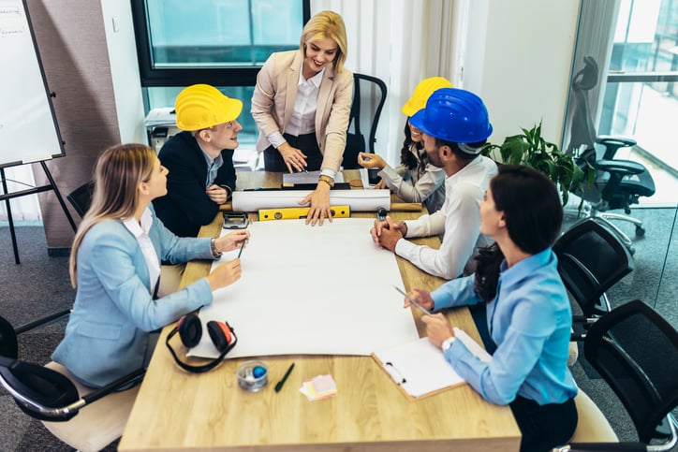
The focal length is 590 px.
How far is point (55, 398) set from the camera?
1545mm

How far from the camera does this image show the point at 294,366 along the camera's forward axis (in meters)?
1.45

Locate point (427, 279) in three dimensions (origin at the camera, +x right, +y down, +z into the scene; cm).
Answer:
(28, 17, 185)

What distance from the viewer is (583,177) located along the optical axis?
3.25 m

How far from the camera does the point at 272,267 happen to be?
1.92 meters

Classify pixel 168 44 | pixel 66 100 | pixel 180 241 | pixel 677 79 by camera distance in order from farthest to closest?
1. pixel 168 44
2. pixel 66 100
3. pixel 677 79
4. pixel 180 241

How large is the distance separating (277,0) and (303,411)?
333 cm

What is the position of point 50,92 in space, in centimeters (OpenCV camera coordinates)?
(-161, -75, 329)

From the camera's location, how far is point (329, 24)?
2.58 metres

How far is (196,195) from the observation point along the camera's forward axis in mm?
2275

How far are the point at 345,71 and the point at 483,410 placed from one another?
6.45 feet

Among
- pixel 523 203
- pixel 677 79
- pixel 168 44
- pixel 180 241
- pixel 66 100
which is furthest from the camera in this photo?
pixel 168 44

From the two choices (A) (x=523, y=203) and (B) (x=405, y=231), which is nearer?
(A) (x=523, y=203)

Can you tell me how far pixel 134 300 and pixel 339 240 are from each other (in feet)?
2.56

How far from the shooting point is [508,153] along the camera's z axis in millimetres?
2939

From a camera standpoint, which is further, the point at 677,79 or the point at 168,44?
the point at 168,44

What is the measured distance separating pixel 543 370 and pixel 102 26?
304 cm

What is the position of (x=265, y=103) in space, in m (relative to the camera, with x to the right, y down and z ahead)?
(-0.36, -0.61, 2.92)

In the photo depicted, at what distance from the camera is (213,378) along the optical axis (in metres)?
1.41

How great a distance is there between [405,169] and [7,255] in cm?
265

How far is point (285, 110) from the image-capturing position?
2.94 m

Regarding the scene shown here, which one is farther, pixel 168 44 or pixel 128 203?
pixel 168 44

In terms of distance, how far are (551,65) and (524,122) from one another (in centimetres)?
33
